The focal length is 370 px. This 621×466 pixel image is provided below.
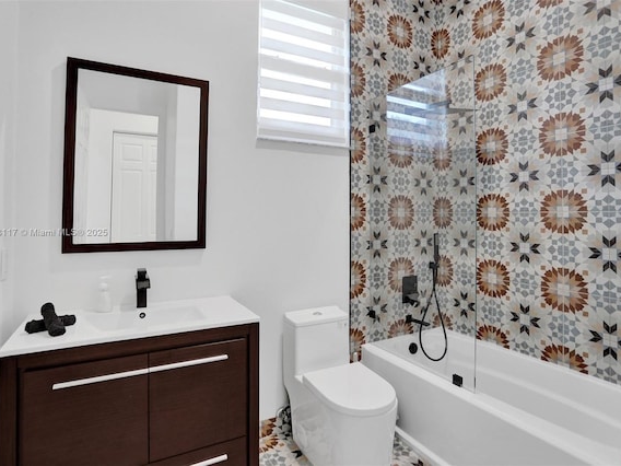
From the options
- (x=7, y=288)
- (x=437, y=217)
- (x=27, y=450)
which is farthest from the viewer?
(x=437, y=217)

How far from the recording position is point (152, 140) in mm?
1861

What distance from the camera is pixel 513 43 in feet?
7.51

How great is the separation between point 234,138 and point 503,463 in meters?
2.02

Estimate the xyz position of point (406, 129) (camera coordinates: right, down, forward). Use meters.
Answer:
(0.60, -0.65, 2.32)

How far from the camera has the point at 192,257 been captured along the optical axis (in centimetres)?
197

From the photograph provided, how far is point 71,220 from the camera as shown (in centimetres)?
171

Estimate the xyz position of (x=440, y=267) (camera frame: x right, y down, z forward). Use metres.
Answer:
(0.82, 0.22, 2.33)

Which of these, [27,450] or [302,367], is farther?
[302,367]

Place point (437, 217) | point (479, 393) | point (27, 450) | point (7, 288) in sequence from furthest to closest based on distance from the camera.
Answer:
point (437, 217), point (479, 393), point (7, 288), point (27, 450)

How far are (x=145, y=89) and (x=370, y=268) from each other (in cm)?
166

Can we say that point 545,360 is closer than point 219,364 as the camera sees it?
No

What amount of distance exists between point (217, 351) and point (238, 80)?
1.45 m

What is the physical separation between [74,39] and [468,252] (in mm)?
2314

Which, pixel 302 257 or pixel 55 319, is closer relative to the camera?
pixel 55 319

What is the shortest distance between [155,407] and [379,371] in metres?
1.35

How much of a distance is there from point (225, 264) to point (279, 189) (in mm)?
530

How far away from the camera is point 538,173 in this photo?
214 cm

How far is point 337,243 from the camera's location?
239 cm

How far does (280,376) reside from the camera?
2201mm

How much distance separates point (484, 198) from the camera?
8.05ft

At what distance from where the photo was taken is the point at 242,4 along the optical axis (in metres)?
2.10

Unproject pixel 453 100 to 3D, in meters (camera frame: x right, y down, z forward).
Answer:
(0.82, -0.77, 2.13)
